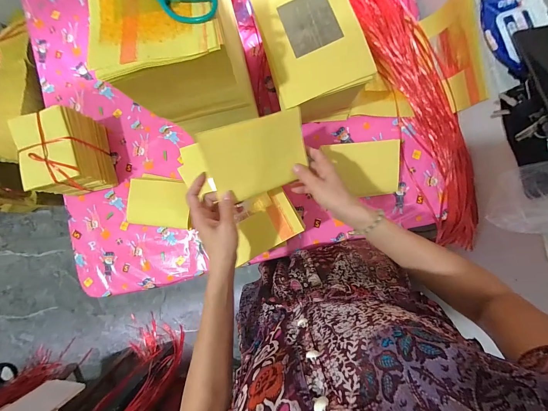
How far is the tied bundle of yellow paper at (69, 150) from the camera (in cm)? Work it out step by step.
Endpoints: (18, 163), (109, 142)
Actual size ≈ 21.8 cm
Size in pixels = √((109 − 18)² + (163 − 142)²) = 93 px
Focal length ≈ 260 px
Distance = focal length × actual size ÷ size in pixels = 260 × 21.8 ÷ 93 = 60.9 cm
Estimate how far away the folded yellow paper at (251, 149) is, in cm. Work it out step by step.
Endpoints: (206, 170), (304, 144)
Actual size ≈ 15.8 cm
Size in pixels = √((304 − 206)² + (170 − 144)²) = 101 px
Distance = focal length × actual size ÷ size in pixels = 260 × 15.8 ÷ 101 = 40.7 cm
